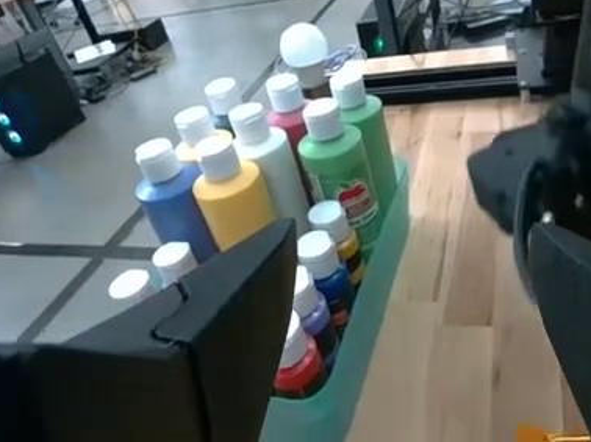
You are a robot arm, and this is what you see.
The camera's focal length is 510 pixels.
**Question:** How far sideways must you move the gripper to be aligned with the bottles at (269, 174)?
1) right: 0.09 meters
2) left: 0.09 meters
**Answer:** 2

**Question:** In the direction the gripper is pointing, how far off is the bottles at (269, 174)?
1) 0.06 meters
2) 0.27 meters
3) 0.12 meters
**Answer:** 2

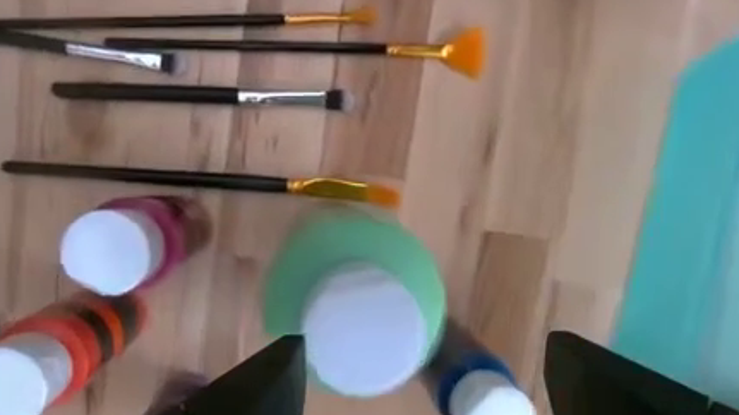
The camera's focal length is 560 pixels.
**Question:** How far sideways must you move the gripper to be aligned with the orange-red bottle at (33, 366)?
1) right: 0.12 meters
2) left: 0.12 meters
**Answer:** 2

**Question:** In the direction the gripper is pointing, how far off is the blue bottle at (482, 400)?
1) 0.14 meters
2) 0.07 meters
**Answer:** 2

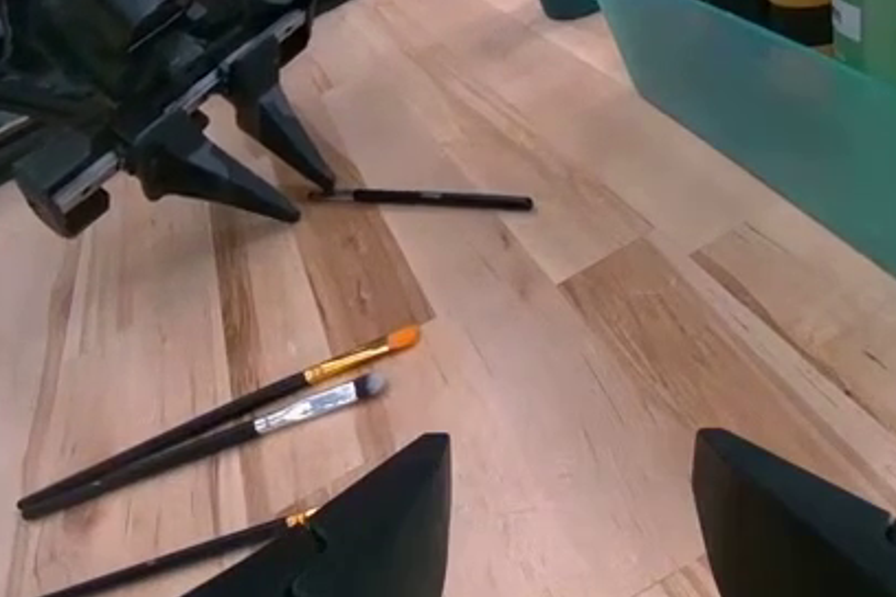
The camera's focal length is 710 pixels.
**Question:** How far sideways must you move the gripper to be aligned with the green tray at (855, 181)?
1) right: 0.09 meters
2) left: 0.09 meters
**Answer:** 1

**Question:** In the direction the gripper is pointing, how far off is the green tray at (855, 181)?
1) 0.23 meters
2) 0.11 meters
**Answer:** 2

